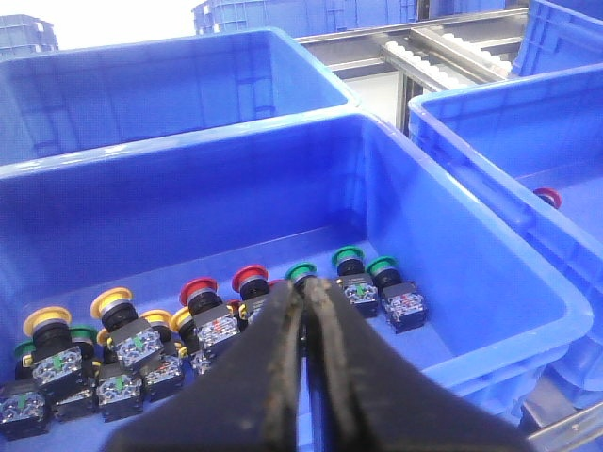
I need to know if the blue crate at x=471, y=255 is closer than 6 inches to the camera. Answer: Nope.
Give the depth of pixel x=420, y=196 relative to the camera. A rough figure will do. Don't use digits. Answer: Seventeen inches.
10 inches: is pixel x=253, y=176 farther than that from the camera? Answer: Yep.
